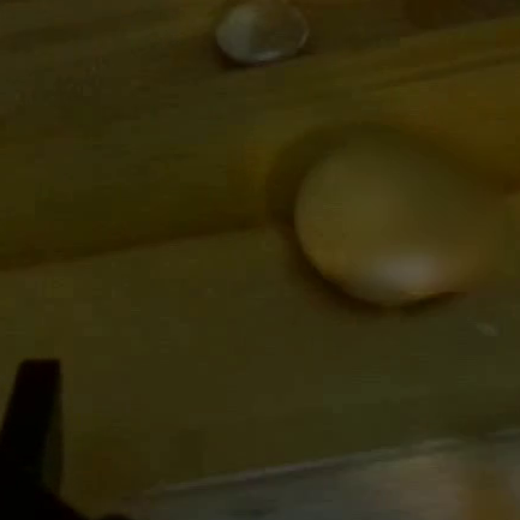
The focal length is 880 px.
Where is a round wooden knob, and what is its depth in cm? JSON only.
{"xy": [395, 222], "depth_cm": 19.6}
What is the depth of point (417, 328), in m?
0.20
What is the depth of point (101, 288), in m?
0.22
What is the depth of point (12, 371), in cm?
21.4
